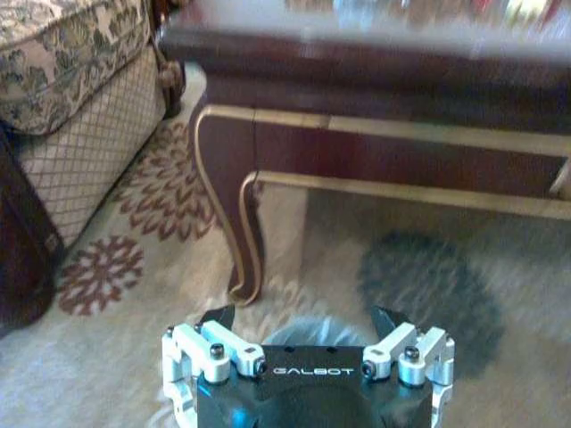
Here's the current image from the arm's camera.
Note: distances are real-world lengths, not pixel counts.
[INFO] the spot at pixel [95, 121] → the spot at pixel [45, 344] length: 17.1 in.
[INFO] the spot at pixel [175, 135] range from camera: 46.5 in.
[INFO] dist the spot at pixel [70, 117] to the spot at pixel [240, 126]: 20.0 in.
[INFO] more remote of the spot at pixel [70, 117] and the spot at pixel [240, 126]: The spot at pixel [70, 117].
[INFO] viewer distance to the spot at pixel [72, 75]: 26.2 in.
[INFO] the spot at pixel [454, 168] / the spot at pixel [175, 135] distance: 40.9 in.
